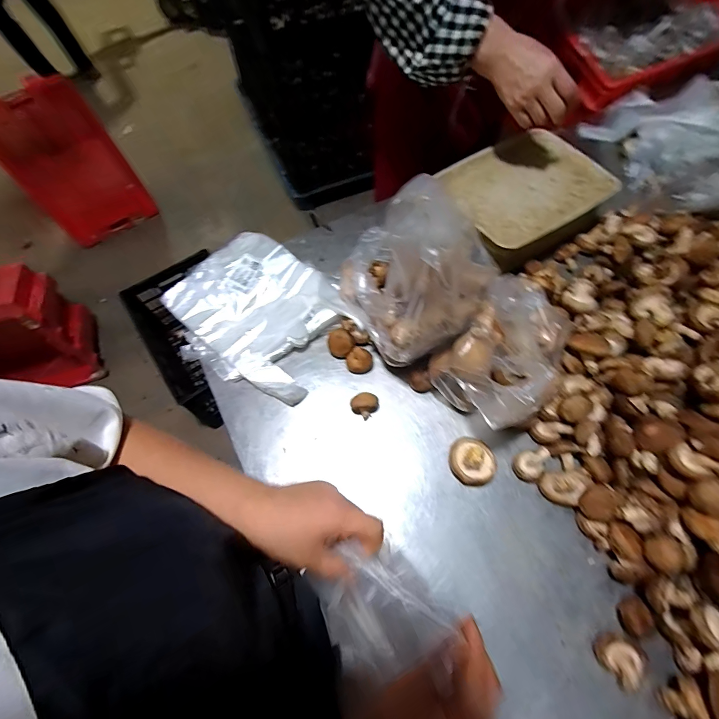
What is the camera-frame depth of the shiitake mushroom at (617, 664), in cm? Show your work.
Opposite edges: (597, 636), (641, 684)
Real span across the view ≈ 7.6 cm
Span in the image = √((641 - 597)² + (684 - 636)²) = 65 px
Focal length ≈ 350 px
Depth = focal length × real span / span in the image = 350 × 7.6 / 65 = 40.9 cm
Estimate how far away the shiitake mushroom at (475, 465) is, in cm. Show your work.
Opposite edges: (472, 438), (472, 486)
Real span across the view ≈ 6.9 cm
Span in the image = 486 - 438 = 48 px
Depth = focal length × real span / span in the image = 350 × 6.9 / 48 = 50.3 cm
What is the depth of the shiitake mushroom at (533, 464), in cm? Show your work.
Opposite edges: (513, 459), (550, 459)
Real span across the view ≈ 5.3 cm
Span in the image = 550 - 513 = 37 px
Depth = focal length × real span / span in the image = 350 × 5.3 / 37 = 50.1 cm
